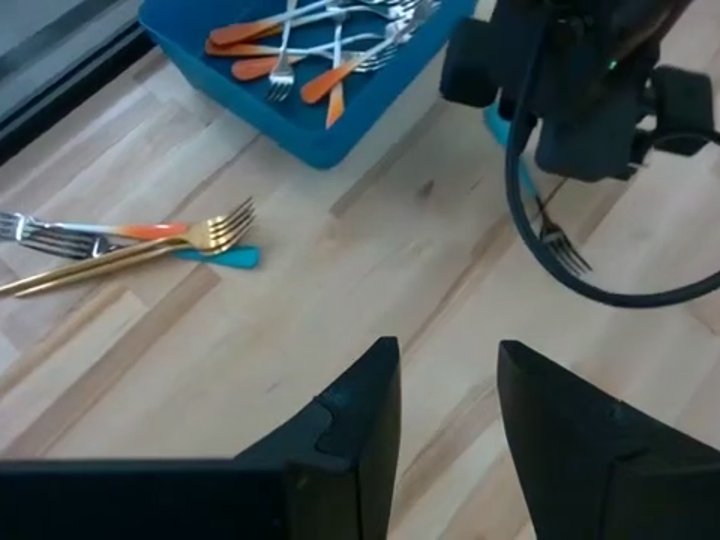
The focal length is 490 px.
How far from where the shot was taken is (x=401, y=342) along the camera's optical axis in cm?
36.5

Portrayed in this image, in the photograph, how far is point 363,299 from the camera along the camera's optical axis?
14.81 inches

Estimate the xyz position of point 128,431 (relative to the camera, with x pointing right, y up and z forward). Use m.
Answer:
(-0.163, -0.114, 0.358)

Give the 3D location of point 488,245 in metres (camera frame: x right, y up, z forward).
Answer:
(0.104, 0.020, 0.384)

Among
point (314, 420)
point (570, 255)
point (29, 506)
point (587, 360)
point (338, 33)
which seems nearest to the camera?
point (29, 506)

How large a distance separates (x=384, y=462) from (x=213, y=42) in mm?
453

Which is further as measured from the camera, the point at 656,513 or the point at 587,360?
the point at 587,360

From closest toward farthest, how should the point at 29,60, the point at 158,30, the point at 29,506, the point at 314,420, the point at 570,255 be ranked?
the point at 29,506 < the point at 314,420 < the point at 570,255 < the point at 158,30 < the point at 29,60

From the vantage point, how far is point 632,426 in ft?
0.207

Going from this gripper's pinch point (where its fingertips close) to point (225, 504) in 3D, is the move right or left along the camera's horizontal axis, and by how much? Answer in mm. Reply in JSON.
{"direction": "left", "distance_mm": 30}

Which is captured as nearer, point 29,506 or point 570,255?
point 29,506

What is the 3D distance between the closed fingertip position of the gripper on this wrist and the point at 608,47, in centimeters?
17.5

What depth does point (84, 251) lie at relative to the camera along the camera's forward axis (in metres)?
0.399

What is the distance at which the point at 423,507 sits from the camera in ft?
1.080

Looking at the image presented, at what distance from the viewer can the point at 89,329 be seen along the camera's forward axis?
1.252 feet

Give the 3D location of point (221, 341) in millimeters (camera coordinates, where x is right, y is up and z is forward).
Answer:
(-102, -53, 373)

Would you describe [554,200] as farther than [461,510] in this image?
Yes

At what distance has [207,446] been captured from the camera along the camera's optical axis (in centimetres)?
35.1

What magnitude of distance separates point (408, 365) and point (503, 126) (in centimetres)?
21.9

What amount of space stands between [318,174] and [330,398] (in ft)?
1.148

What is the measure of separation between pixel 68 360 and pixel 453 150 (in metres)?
0.341

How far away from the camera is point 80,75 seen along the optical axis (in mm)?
429

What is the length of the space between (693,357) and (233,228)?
372 millimetres

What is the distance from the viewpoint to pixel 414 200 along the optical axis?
399 mm

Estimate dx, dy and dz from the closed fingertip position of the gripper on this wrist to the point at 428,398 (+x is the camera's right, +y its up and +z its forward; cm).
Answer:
(3.0, -7.4, 24.3)

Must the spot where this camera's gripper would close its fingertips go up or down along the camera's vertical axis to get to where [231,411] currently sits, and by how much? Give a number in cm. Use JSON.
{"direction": "down", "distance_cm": 8.2}

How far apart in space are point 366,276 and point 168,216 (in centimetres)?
16.7
